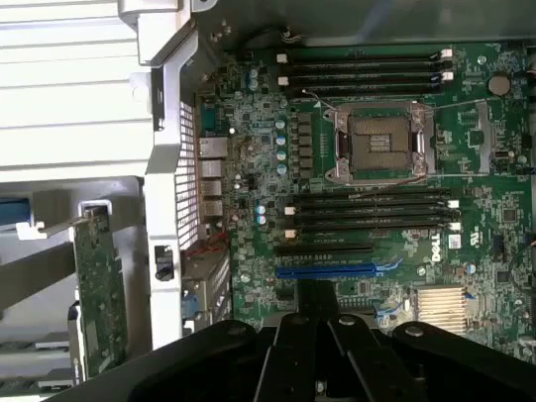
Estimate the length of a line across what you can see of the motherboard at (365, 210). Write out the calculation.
True size ≈ 24.7 cm
Edge pixels: (364, 47), (366, 314)
Apparent size = √((366 - 364)² + (314 - 47)²) = 267 px
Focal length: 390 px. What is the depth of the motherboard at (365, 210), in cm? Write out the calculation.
Distance from the camera = focal length · true size / apparent size = 390 · 24.7 / 267 = 36.1 cm
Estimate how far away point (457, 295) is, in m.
0.361
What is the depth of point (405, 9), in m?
0.282
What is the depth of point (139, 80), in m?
0.229
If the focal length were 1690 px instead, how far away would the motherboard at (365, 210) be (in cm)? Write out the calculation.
Distance from the camera = focal length · true size / apparent size = 1690 · 24.7 / 267 = 156.3 cm
